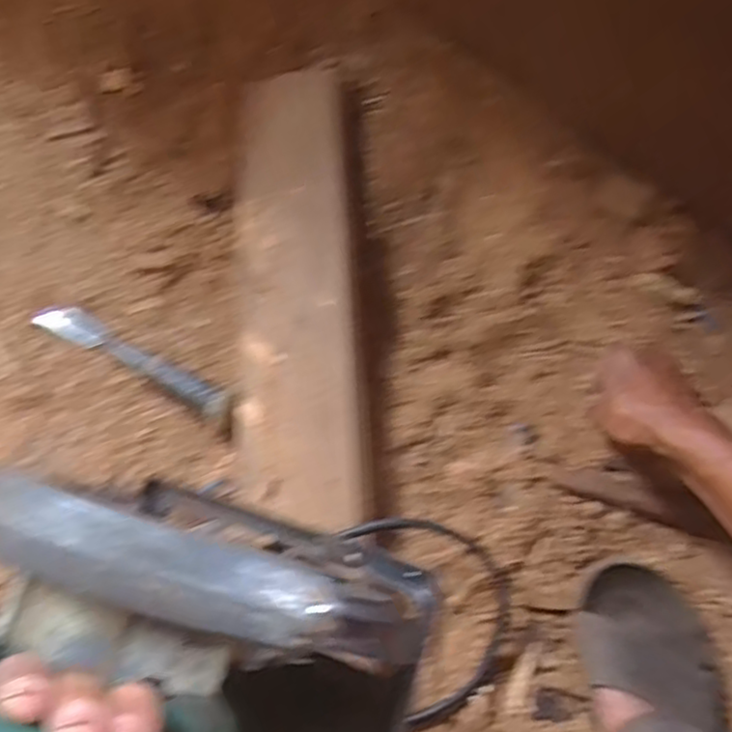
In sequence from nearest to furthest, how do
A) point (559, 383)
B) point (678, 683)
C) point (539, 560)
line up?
point (678, 683) < point (539, 560) < point (559, 383)

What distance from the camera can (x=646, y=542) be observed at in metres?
0.654

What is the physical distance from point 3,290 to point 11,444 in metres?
0.174

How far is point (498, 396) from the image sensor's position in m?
0.697

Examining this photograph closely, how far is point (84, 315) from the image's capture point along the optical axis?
2.353 feet

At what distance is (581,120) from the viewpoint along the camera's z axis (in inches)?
29.08

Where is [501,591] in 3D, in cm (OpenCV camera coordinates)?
(12.0, 19.9, 62.0)

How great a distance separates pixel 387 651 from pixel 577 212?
564 millimetres

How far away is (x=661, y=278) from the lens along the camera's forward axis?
69.7cm

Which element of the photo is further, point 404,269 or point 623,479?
point 404,269

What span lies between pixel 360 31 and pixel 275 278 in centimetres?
32.4

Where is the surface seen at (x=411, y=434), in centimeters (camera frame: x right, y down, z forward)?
(4.5, 6.7, 68.5)

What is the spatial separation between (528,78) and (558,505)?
0.440 m

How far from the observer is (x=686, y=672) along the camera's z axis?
58.3cm

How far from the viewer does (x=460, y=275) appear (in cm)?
73.7

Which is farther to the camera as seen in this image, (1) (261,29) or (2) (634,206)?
(1) (261,29)

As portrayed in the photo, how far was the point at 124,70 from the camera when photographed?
0.825 meters

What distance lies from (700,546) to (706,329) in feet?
0.704

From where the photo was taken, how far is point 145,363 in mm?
684

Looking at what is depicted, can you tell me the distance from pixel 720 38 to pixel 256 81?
0.460m

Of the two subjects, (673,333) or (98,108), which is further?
(98,108)

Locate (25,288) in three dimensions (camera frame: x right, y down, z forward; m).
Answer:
(-0.360, -0.082, 0.740)

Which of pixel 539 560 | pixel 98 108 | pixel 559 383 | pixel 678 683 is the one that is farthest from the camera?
pixel 98 108
